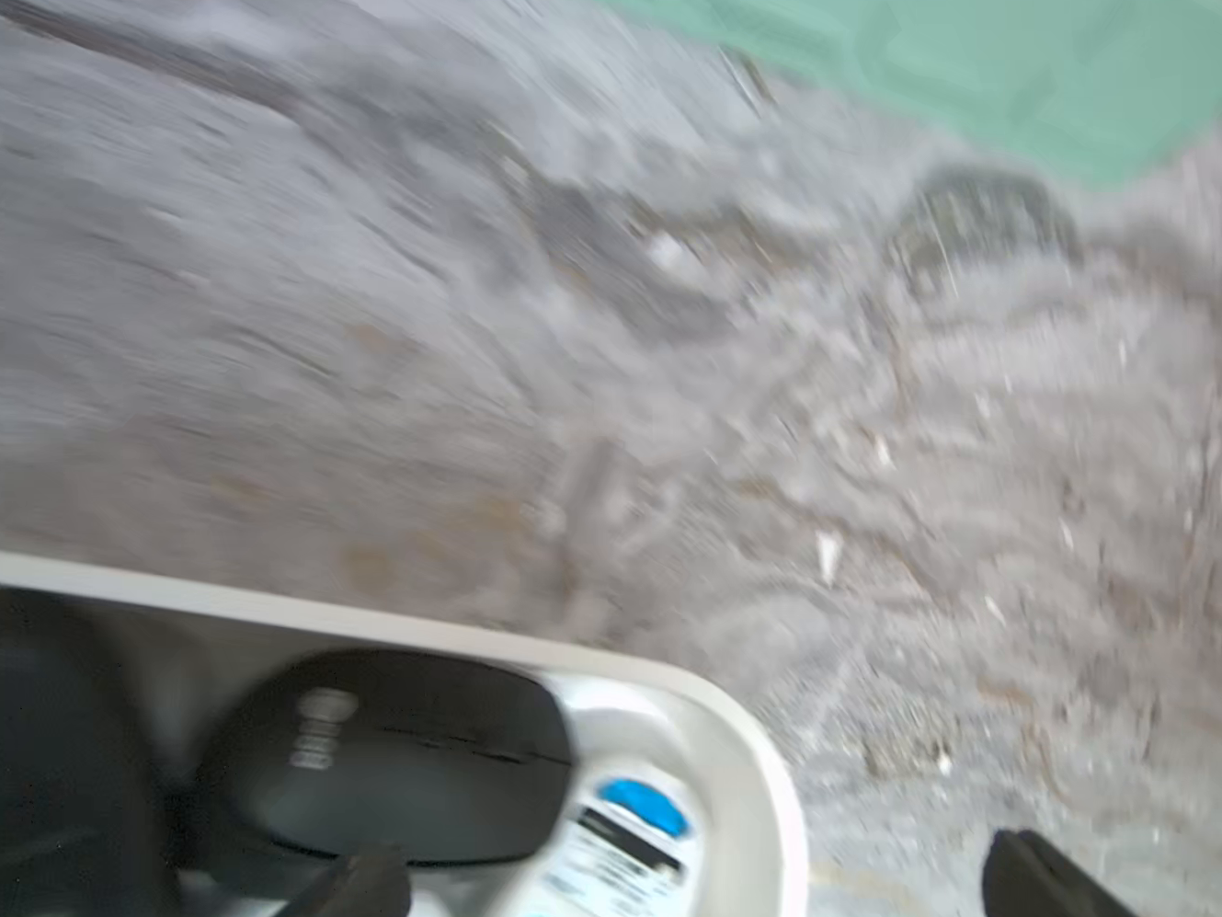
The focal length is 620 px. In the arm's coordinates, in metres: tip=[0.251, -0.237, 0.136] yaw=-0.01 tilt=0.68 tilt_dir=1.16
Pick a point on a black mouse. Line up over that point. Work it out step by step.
Black mouse: at (413, 752)
Spot straight below the gripper: (598, 734)
Error right in the picture ≈ -0.049 m
Error up in the picture ≈ 0.003 m
Picture right, in the arm's axes = (cos(yaw), sin(yaw)) = (cos(-0.01), sin(-0.01)) = (1.000, -0.010)
Picture up, in the arm's axes = (-sin(yaw), cos(yaw)) = (0.010, 1.000)
Move = error right * picture right + error up * picture up = -0.049 * (1.000, -0.010) + 0.003 * (0.010, 1.000) = (-0.049, 0.003) m
New position = tip + move = (0.251, -0.237) + (-0.049, 0.003) = (0.202, -0.234) m
Length of the move = sqrt((-0.049)^2 + 0.003^2) = 0.049 m
Already lined up (within 0.02 m)? 0.049 >= 0.02, so no
